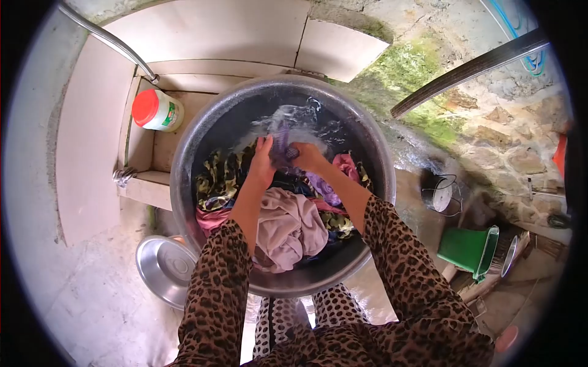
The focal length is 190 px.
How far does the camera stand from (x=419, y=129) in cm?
93.8

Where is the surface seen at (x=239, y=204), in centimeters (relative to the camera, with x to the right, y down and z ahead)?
(-10.6, 6.4, 36.7)

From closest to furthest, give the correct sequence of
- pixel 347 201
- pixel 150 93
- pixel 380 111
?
1. pixel 347 201
2. pixel 150 93
3. pixel 380 111

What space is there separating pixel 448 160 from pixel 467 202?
0.95m

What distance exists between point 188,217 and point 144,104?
0.51 metres

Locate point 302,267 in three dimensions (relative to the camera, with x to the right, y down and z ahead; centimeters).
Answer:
(3.5, 33.7, 60.6)

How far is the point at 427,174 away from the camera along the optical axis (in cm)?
116.2

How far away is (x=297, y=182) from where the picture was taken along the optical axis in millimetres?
543

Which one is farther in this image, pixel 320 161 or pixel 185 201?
pixel 185 201

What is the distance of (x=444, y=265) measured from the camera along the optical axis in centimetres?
131.7

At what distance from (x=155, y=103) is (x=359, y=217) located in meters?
0.83

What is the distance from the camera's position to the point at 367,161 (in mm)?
582

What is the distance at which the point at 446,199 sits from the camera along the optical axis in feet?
3.45

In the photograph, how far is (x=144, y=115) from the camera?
0.57 meters

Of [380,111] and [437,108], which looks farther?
[380,111]

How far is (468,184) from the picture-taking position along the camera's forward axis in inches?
59.86

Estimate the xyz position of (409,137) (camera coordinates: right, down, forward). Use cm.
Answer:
(77.1, -23.2, 106.1)

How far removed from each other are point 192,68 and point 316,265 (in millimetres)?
924

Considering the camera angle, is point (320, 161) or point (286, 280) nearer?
point (320, 161)

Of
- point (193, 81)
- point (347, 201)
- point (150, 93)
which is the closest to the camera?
point (347, 201)

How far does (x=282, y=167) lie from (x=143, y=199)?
0.65 meters

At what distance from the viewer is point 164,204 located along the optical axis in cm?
63.7

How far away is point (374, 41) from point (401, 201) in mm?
1211
